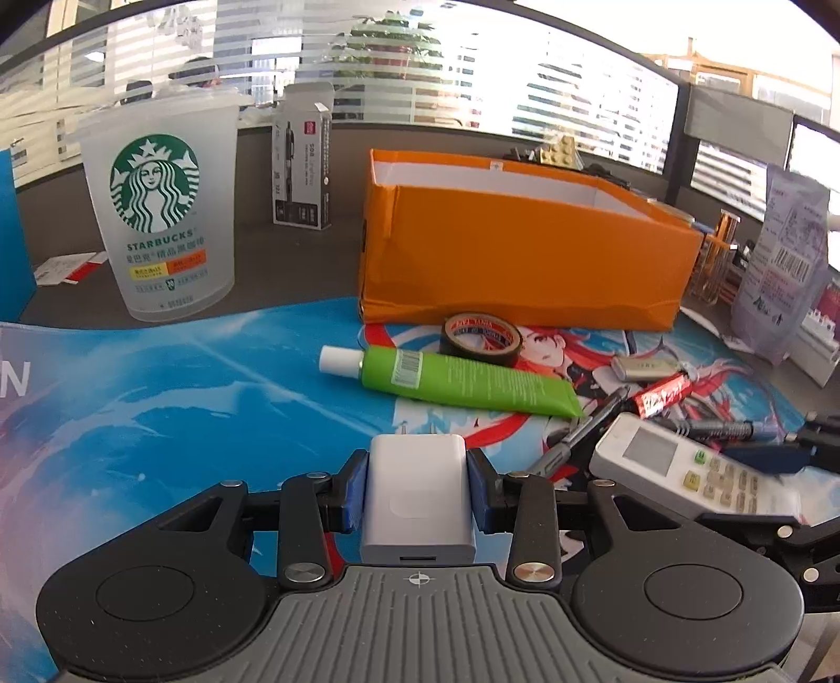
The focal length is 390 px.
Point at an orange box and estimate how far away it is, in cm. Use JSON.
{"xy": [512, 240], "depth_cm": 25.2}
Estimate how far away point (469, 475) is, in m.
0.13
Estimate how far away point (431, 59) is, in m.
0.41
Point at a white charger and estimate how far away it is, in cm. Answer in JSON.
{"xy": [418, 510], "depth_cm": 11.6}
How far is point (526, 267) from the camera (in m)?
0.27
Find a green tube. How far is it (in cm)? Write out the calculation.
Location: (447, 380)
Edge pixels: (320, 357), (579, 404)
Size in the image = √((579 − 320)² + (404 − 357)²) = 263 px
Physical size ≈ 15.6 cm
Distance = focal length × physical size / size in the image = 390 × 15.6 / 263 = 23.1 cm
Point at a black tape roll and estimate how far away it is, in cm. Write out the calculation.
Location: (503, 338)
Edge pixels: (441, 329), (521, 345)
Size in the image = √((521 − 441)² + (345 − 329)²) = 82 px
Physical size ≈ 5.4 cm
Distance = focal length × physical size / size in the image = 390 × 5.4 / 82 = 25.7 cm
